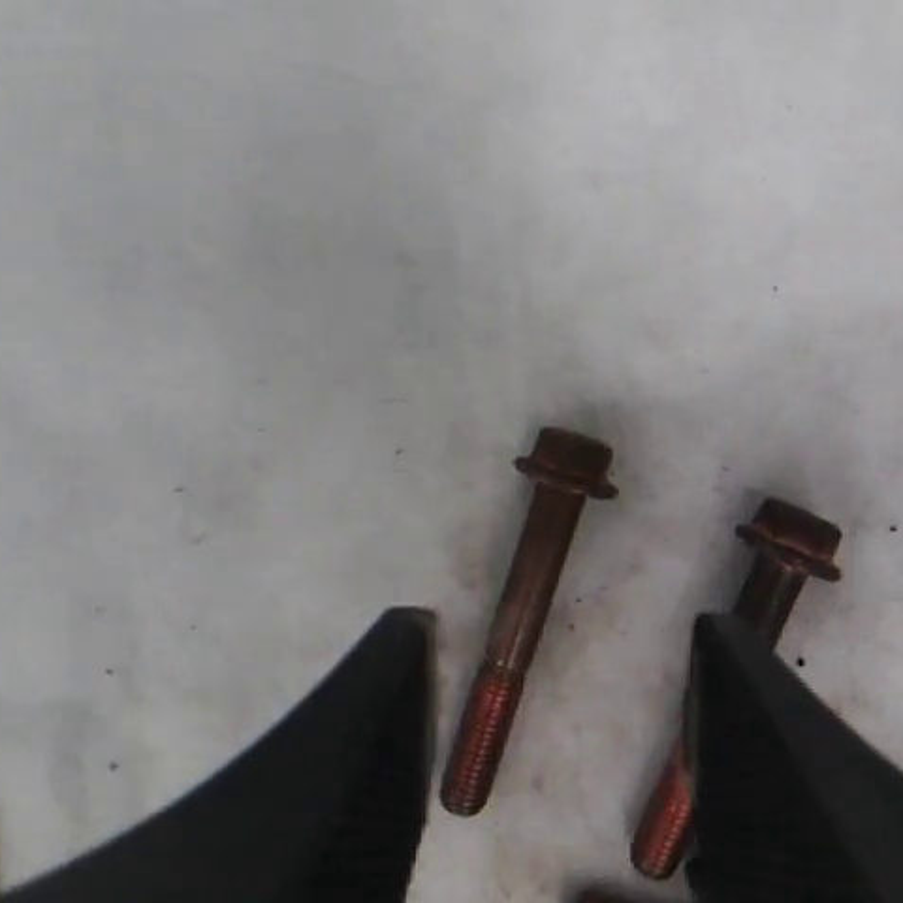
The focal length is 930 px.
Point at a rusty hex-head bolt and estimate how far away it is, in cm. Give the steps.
Location: (567, 465)
Opposite edges: (502, 757), (575, 434)
Apparent span = √((575 - 502)² + (757 - 434)²) = 331 px
True span ≈ 6.4 cm
Distance from the camera = focal length · true span / apparent span = 930 · 6.4 / 331 = 18.0 cm
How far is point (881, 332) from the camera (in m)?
0.185
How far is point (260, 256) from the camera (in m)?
0.183
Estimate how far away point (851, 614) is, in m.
0.185
